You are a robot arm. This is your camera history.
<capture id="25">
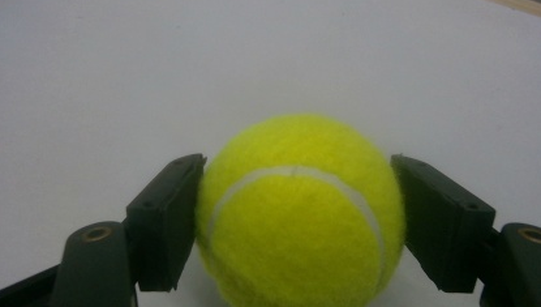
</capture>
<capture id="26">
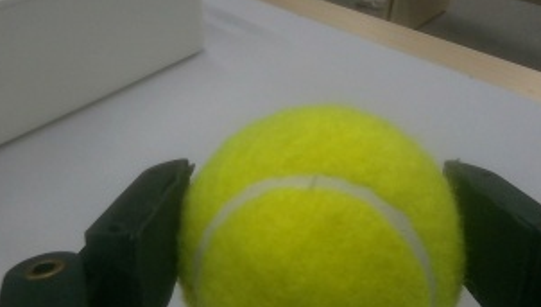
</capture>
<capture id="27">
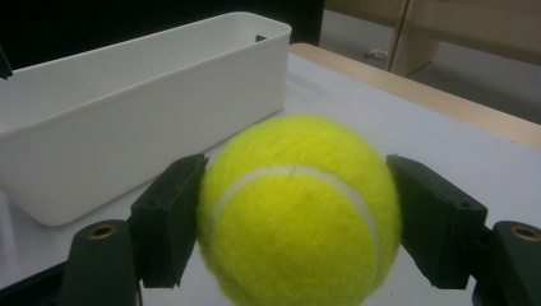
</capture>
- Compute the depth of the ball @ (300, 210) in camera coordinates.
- ~5.8 centimeters.
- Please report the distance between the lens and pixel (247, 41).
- ~34.6 centimeters.
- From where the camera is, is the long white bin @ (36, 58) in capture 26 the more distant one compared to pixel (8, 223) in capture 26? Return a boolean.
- True
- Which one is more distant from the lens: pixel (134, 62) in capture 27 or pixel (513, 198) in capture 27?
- Pixel (134, 62) in capture 27.
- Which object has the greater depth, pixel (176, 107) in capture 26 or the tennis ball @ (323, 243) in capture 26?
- Pixel (176, 107) in capture 26.
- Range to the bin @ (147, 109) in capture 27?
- ~21.7 centimeters.
